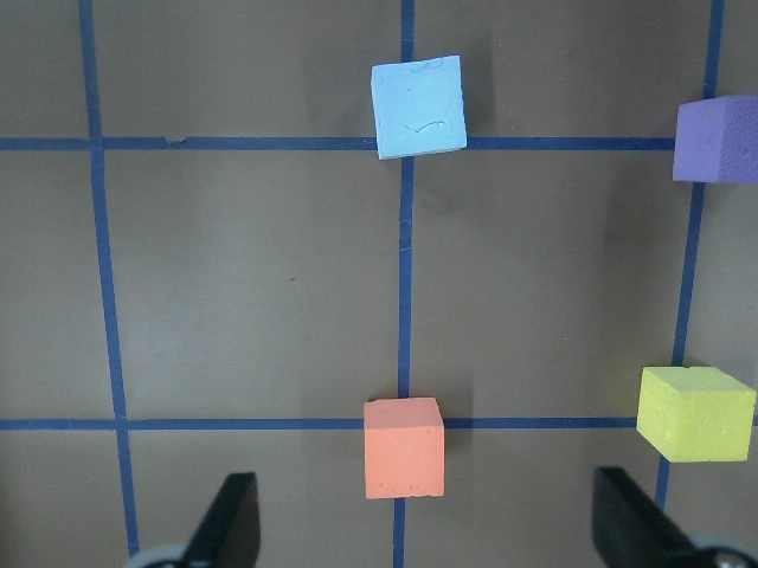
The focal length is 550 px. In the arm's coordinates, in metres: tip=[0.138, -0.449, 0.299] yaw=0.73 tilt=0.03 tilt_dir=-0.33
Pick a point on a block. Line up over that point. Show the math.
Block: at (417, 95)
Going straight down, the gripper lands at: (391, 305)
Gap right in the picture: about 0.018 m
Gap up in the picture: about 0.153 m
Picture right, in the arm's axes = (cos(yaw), sin(yaw)) = (cos(0.73), sin(0.73)) = (0.745, 0.667)
Picture up, in the arm's axes = (-sin(yaw), cos(yaw)) = (-0.667, 0.745)
Move = gap right * picture right + gap up * picture up = 0.018 * (0.745, 0.667) + 0.153 * (-0.667, 0.745) = (-0.089, 0.126) m
Goal = tip + move = (0.138, -0.449) + (-0.089, 0.126) = (0.049, -0.323) m
Length of the move = sqrt((-0.089)^2 + 0.126^2) = 0.154 m
Lined up already (within 0.02 m)? 0.154 >= 0.02, so no
